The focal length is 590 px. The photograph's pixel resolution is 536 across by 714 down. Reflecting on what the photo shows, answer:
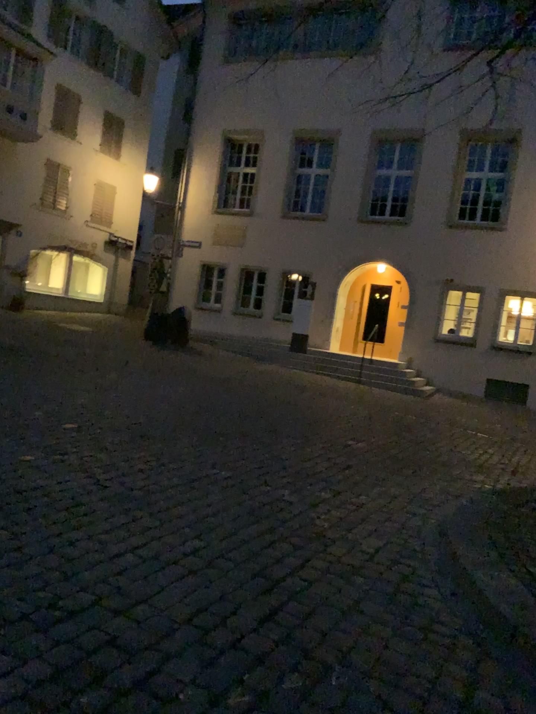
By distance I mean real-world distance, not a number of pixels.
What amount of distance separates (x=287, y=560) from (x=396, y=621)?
2.37 ft

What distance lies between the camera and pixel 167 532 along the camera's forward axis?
3363mm

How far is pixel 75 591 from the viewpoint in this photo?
8.40ft

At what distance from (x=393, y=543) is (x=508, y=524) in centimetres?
91

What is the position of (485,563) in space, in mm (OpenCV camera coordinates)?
(1270, 1245, 3443)

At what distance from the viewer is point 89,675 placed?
203 centimetres

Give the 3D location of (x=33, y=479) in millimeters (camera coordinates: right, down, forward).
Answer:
(-1507, 843, 3828)

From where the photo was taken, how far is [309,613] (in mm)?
2705

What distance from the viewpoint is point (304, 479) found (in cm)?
498

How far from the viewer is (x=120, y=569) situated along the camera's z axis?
2.83 m

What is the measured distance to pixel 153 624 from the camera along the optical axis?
94.5 inches

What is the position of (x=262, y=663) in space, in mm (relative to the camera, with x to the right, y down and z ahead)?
(-18, 1207, 2273)

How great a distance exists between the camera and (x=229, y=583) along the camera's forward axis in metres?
2.88

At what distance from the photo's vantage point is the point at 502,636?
268 cm
